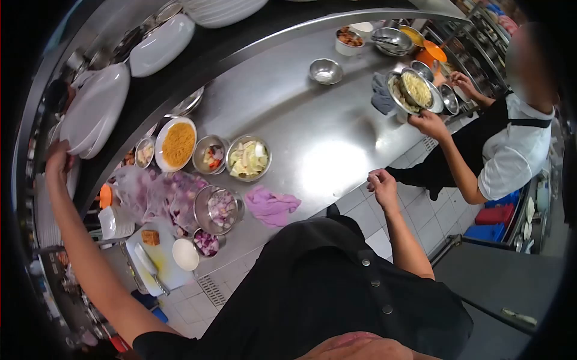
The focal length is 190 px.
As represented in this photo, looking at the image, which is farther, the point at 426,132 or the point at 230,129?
the point at 230,129

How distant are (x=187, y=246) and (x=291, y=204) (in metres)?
0.450

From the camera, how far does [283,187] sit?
2.341 ft

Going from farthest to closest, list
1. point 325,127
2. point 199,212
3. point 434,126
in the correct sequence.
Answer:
1. point 325,127
2. point 199,212
3. point 434,126

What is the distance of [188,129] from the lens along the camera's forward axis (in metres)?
0.702

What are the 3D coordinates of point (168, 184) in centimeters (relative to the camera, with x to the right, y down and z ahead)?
(-56.0, 1.1, 67.3)

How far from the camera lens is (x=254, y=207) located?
0.658m

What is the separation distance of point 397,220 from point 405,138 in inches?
20.39

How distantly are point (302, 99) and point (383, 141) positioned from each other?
41.3cm

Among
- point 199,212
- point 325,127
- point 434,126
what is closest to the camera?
point 434,126

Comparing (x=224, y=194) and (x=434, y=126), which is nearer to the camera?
(x=434, y=126)

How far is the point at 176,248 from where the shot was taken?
605mm

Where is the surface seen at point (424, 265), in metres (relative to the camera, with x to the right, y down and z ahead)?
(0.332, 0.216, 0.355)

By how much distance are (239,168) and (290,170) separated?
7.78 inches

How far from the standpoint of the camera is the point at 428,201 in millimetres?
1589

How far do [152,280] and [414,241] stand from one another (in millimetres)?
1140

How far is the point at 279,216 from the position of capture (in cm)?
68.0

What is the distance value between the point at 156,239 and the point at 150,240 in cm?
3.3

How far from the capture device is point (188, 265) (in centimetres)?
59.8

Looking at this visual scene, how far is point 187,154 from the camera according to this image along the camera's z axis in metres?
0.700

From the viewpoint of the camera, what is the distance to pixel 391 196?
47.3cm

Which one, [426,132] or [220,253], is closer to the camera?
[426,132]

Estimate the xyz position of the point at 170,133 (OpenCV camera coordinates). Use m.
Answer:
(-0.580, -0.227, 0.690)
